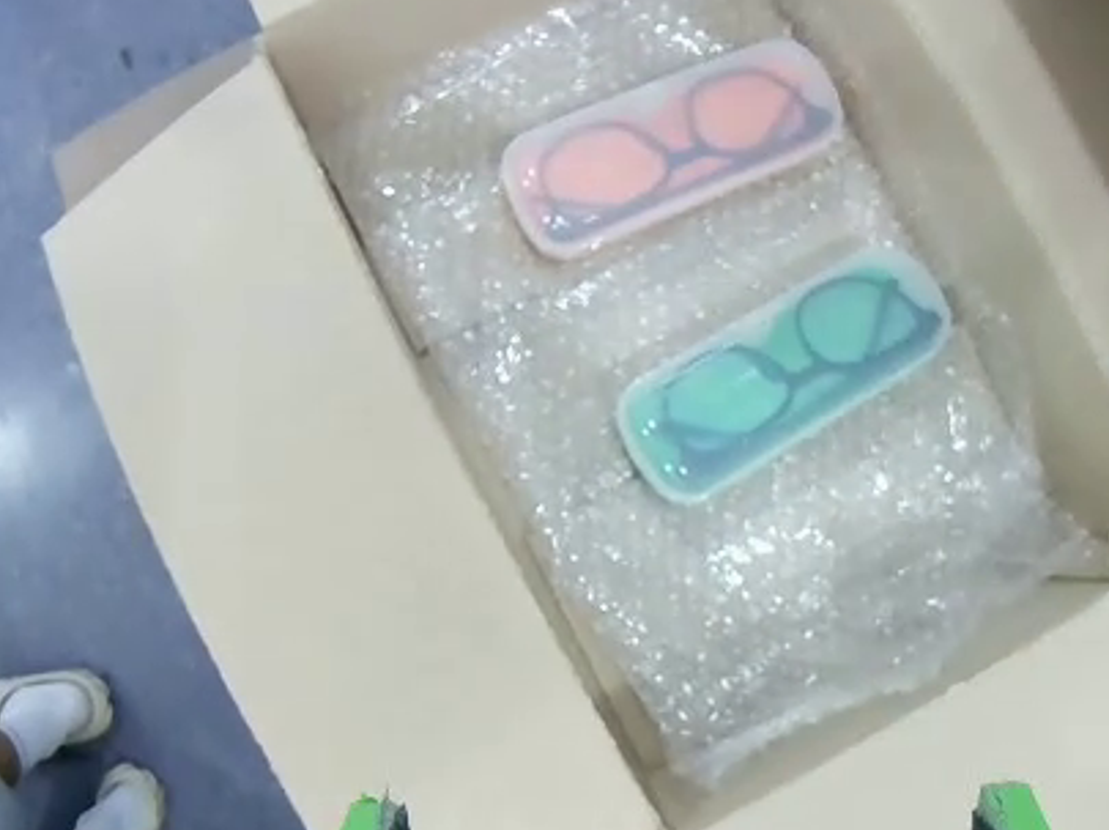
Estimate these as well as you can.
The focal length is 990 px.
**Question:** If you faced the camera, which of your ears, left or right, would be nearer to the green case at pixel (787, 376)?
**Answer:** left

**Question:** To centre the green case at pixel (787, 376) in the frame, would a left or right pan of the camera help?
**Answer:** right

